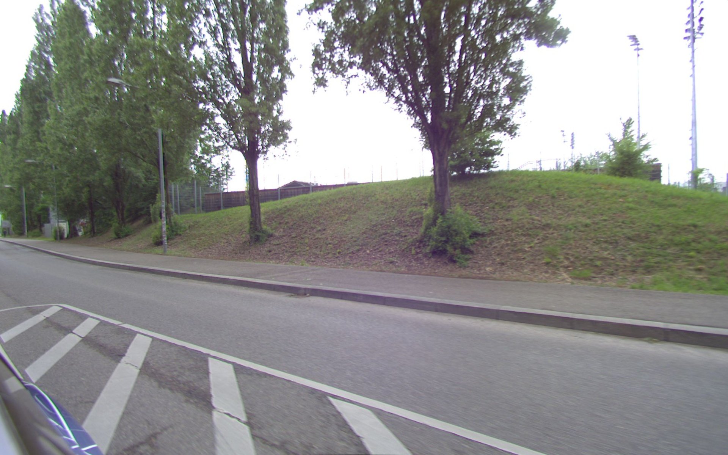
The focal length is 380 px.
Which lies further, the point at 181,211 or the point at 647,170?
the point at 181,211

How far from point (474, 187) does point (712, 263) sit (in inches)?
315

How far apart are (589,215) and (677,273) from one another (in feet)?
10.6

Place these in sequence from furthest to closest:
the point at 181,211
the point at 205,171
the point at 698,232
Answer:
the point at 205,171, the point at 181,211, the point at 698,232

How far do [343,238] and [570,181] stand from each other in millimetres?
8630

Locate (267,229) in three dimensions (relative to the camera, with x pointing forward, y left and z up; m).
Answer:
(18.76, 4.51, -0.19)

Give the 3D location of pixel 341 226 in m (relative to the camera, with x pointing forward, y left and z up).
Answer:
(16.53, 0.75, -0.02)

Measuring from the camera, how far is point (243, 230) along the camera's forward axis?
20.5 meters

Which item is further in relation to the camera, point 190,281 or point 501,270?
point 190,281

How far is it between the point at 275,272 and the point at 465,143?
7431 mm

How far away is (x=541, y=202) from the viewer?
41.2 feet

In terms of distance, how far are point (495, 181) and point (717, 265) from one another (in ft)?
26.0

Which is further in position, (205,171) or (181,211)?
(205,171)

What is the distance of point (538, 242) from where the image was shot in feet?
35.5

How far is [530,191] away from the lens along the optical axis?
1357cm

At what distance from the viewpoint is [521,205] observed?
1285 centimetres

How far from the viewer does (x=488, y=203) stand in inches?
541

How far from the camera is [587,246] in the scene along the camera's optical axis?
9924 millimetres

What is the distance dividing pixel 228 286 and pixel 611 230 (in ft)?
34.3

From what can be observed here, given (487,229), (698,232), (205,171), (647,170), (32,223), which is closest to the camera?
(698,232)

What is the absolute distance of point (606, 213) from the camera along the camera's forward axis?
1097 centimetres

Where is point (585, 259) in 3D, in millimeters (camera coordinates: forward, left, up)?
(9579, -5755, -828)

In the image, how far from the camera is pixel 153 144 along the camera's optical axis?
22302 millimetres
